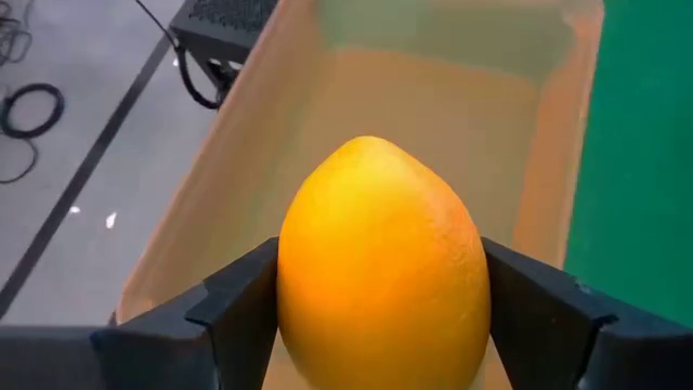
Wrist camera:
Measured from the camera, the point at (107,163) is 1.328 m away.
In the depth comparison of the point at (95,156) and the point at (89,295), the closer one is the point at (89,295).
The image puts the point at (428,260) at a depth of 0.077 m.
Looking through the camera, the point at (530,116) is about 0.237 m away.
The point at (650,249) lies at roughly 0.199 m from the camera.
